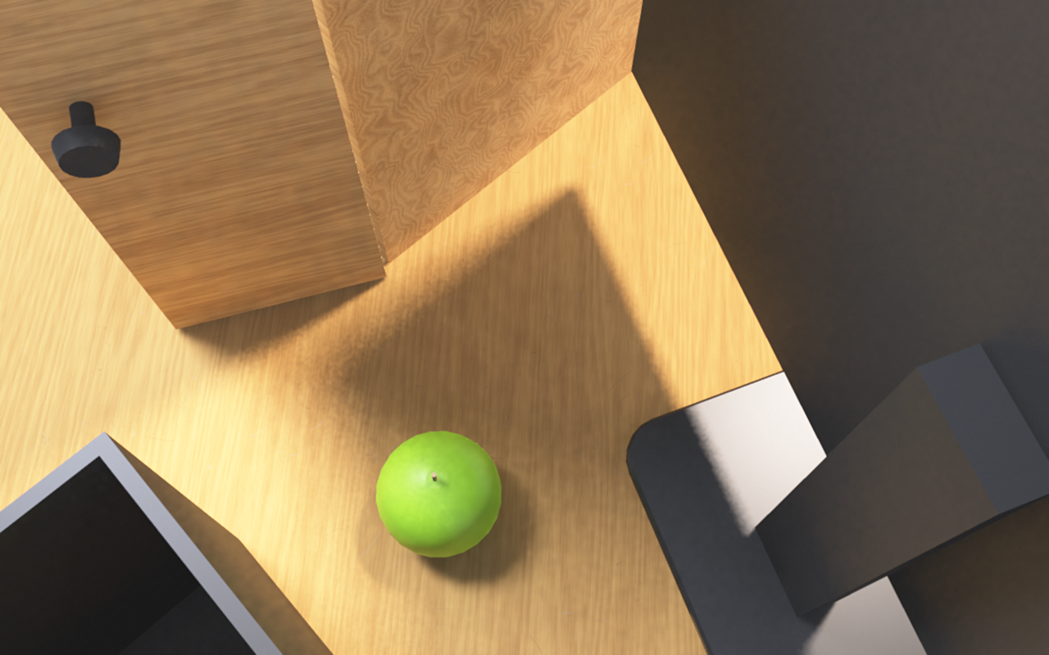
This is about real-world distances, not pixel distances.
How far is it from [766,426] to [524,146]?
244 millimetres

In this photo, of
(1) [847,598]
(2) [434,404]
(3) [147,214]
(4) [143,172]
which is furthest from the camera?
(2) [434,404]

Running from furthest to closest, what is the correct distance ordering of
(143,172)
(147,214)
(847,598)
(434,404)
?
(434,404), (847,598), (147,214), (143,172)

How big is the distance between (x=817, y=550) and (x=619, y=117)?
1.117 ft

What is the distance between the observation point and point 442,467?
22.51 inches

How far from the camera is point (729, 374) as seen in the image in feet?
2.172

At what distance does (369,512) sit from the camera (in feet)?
2.058

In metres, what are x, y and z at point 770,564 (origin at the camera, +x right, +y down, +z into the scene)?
(0.142, 0.137, 0.607)

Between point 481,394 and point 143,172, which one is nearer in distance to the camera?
point 143,172

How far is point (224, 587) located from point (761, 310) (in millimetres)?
311

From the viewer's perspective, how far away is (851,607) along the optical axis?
1.964 ft

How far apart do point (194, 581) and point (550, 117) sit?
0.367m

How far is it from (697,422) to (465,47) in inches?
10.20

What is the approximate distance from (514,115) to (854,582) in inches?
13.59

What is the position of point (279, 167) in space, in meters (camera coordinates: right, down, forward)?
(-0.125, -0.082, 0.538)

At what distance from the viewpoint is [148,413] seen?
65.0 centimetres

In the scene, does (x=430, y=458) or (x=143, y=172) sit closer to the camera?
(x=143, y=172)

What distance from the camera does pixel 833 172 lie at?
1.420ft

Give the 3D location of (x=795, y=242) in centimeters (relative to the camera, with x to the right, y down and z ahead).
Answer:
(12.6, -4.0, 49.2)

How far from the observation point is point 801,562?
1.823 feet

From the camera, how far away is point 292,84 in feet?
1.577

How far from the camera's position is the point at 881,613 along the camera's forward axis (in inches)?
23.51

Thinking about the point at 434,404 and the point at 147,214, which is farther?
the point at 434,404
